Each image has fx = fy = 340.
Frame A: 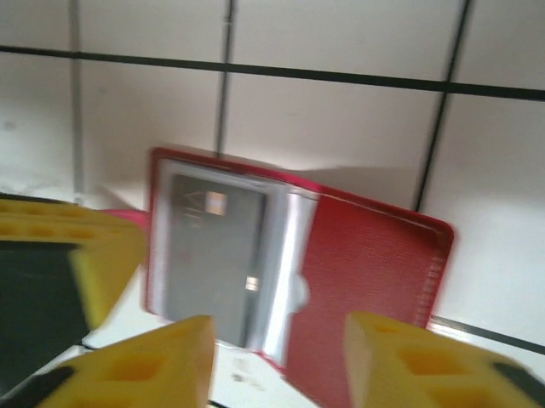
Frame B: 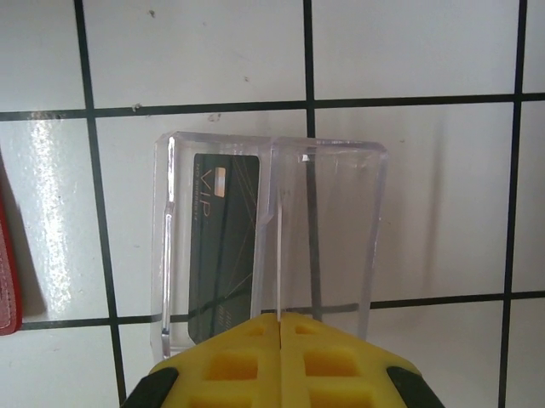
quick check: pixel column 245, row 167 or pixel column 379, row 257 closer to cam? pixel column 245, row 167
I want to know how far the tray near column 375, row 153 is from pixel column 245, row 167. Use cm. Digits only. 6.4
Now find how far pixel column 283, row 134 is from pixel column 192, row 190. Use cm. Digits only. 5.0
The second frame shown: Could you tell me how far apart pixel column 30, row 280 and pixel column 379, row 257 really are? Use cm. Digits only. 16.9
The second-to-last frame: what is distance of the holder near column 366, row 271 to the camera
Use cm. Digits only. 14.8
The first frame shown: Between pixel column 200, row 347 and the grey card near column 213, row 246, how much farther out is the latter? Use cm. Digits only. 10.3
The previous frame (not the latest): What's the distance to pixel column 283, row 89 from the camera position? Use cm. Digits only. 15.6
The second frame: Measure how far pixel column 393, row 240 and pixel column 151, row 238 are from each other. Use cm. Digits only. 11.8
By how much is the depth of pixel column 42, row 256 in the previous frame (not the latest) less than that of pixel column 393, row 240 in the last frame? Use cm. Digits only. 6.2
